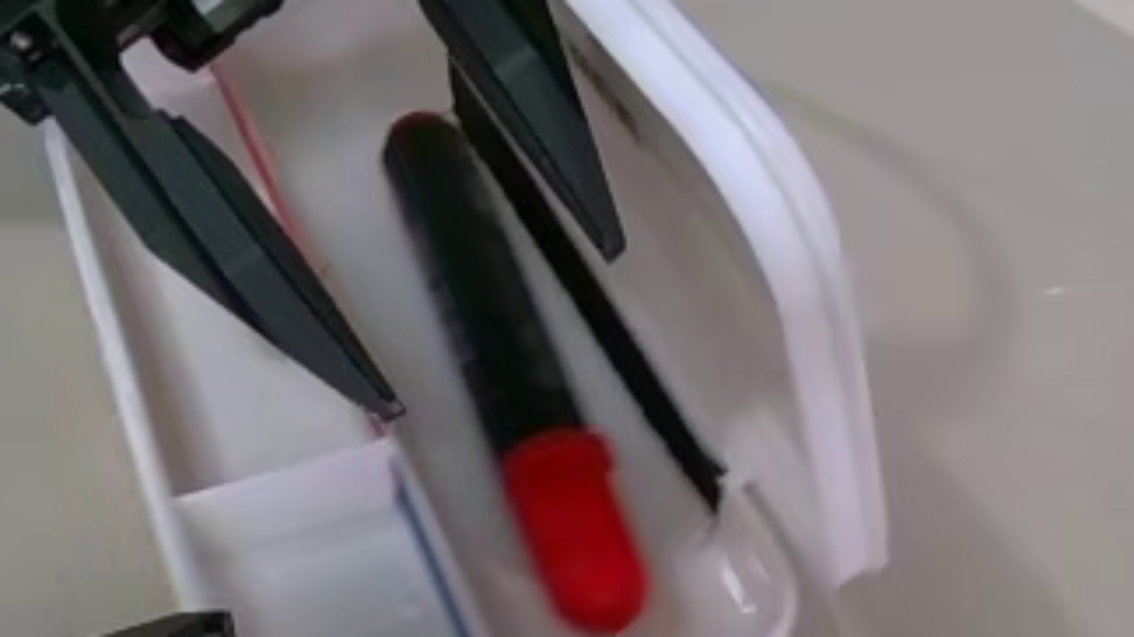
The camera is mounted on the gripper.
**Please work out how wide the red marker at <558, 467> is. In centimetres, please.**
1.6 centimeters.

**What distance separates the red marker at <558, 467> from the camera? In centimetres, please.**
22.5 centimeters.

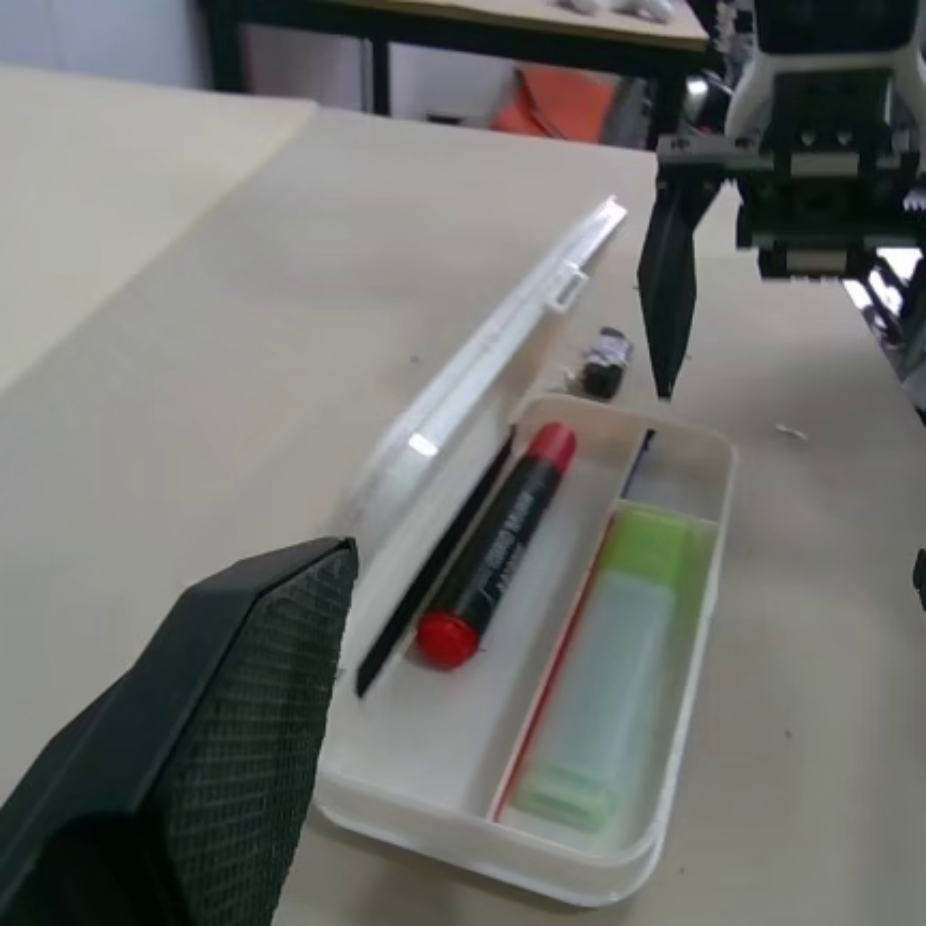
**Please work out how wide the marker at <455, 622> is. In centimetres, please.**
1.6 centimeters.

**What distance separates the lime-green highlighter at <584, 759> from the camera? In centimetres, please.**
21.2 centimeters.

